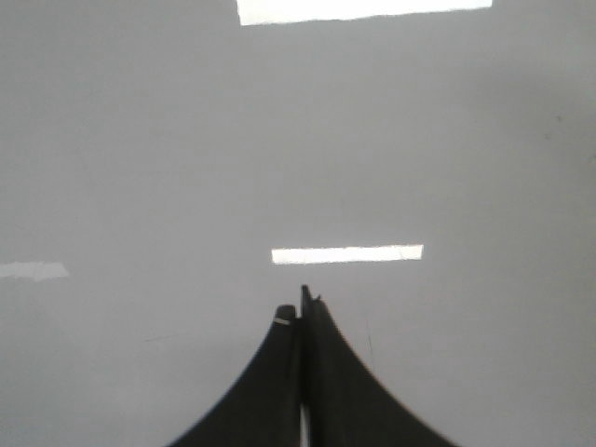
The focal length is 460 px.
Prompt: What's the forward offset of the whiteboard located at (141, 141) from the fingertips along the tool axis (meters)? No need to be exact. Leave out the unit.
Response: 0.30

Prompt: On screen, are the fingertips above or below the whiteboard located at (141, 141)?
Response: below

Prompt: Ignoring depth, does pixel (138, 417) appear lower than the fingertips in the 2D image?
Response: yes

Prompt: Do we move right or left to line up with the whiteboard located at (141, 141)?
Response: left

